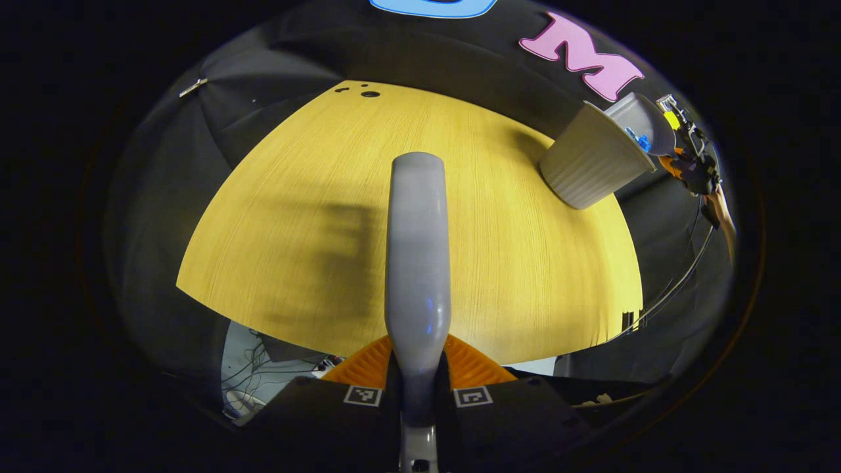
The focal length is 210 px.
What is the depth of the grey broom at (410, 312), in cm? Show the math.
Real size ≈ 3.4 cm
Endpoints: (385, 312), (451, 312)
Size in pixels = 451 − 385 = 66 px
Depth = focal length × real size ÷ size in pixels = 210 × 3.4 ÷ 66 = 10.8 cm
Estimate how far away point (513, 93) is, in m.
0.43
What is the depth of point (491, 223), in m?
0.33
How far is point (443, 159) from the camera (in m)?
0.36
